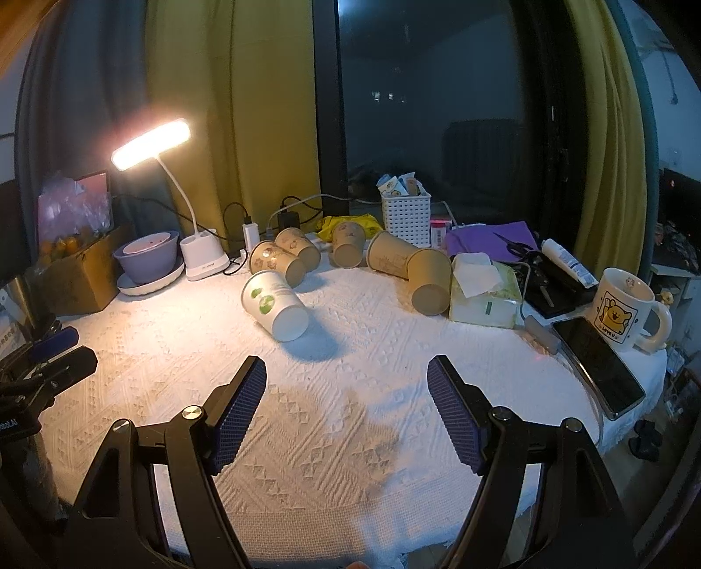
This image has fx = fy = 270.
Prompt: What's the front-to-back distance from the white textured cloth at (333,420) to the lit desk lamp at (151,145), relative to the camera? In inches, please. Format: JSON
Response: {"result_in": 3.8}

Prompt: Give the 3D distance separating the lit desk lamp at (151,145) and the white cup at (275,305). In inches, please. Format: JSON
Response: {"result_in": 14.0}

Prompt: What distance separates the white cup at (275,305) from the camera? In inches, please. Format: JSON
Response: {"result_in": 11.9}

Prompt: What's farther from the viewpoint: point (425,298) or the white basket at (406,218)? Format: JSON
Response: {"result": "white basket at (406,218)"}

Prompt: For this image, determine the depth of point (368,310). In inches, please. Format: JSON
Response: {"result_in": 14.9}

